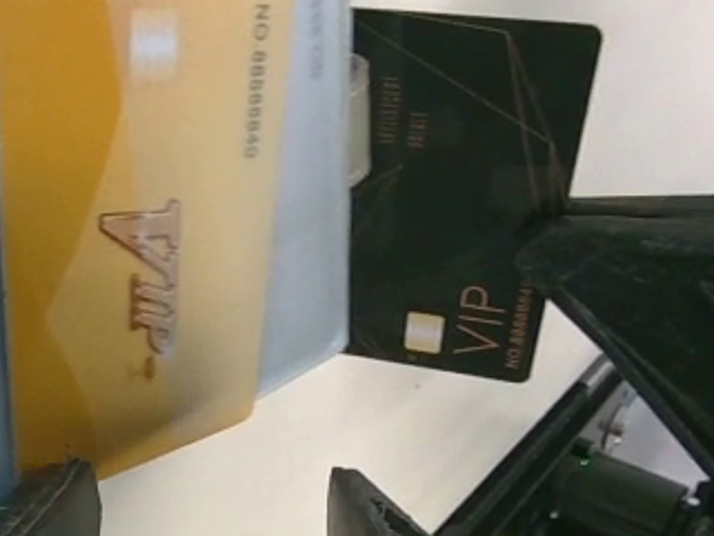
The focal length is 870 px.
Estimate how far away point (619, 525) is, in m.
0.427
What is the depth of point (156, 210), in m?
0.142
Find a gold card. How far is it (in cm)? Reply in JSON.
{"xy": [139, 74], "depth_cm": 12.9}
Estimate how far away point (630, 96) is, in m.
0.356
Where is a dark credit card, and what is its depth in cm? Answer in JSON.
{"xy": [479, 96], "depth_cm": 17.4}
